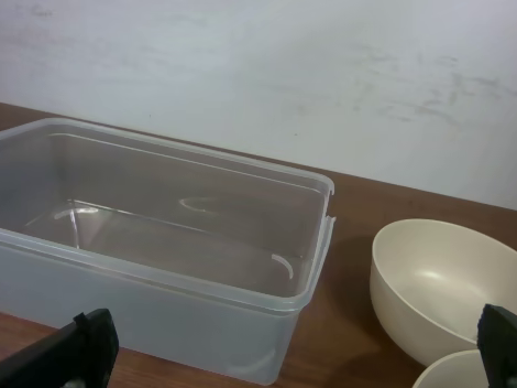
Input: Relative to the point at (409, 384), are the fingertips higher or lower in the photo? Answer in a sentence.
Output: The fingertips are higher in the photo.
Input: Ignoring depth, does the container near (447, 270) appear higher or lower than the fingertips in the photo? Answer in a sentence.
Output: The container near (447, 270) is higher in the photo.
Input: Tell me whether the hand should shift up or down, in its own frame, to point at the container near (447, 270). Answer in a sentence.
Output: It's down.
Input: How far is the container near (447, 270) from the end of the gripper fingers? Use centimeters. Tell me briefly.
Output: Close to 34.9 centimetres.
